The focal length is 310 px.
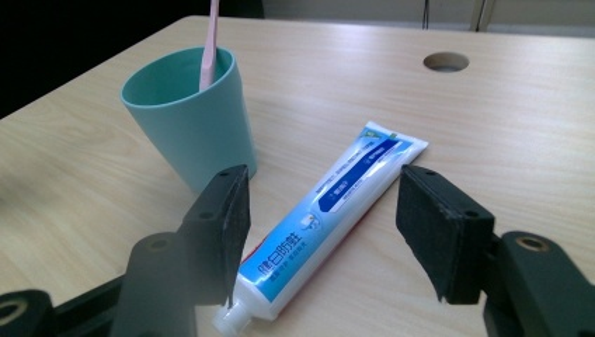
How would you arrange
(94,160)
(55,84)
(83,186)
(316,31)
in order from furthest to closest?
(55,84), (316,31), (94,160), (83,186)

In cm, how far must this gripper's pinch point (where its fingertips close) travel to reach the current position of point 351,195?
10.3

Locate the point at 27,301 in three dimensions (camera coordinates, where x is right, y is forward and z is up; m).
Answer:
(-0.047, 0.053, -0.023)

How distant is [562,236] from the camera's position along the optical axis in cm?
19.1

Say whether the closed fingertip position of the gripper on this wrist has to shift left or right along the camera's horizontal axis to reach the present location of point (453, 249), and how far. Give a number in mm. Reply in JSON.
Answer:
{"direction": "right", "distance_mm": 26}

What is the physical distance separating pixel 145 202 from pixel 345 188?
0.602 feet

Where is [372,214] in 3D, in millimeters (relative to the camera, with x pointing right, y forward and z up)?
(56, 228, -34)

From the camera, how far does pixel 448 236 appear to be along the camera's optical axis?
69 millimetres

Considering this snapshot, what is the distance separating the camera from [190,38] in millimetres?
553

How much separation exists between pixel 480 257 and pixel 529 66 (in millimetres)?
354

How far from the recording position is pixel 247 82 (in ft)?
1.317

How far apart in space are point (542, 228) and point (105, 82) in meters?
0.574

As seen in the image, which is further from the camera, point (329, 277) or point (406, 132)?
point (406, 132)

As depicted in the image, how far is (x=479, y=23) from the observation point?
1.229 meters

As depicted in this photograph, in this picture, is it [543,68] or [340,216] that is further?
[543,68]

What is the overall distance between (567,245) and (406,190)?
17.4cm

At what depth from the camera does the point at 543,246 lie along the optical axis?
0.203ft

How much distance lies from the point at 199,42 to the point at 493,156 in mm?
482

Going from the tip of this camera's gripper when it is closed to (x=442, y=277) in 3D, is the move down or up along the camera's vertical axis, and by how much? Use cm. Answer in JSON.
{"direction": "down", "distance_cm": 2.0}

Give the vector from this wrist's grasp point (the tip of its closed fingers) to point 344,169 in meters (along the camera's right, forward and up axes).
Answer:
(0.027, 0.117, 0.006)

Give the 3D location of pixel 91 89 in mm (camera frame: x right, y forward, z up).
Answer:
(-320, 472, 123)

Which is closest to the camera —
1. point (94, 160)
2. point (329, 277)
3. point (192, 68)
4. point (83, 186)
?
point (329, 277)

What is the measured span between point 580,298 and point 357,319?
14.6cm

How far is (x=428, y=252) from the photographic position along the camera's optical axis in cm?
7.9

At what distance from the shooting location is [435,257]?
0.076 m

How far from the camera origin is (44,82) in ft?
2.787
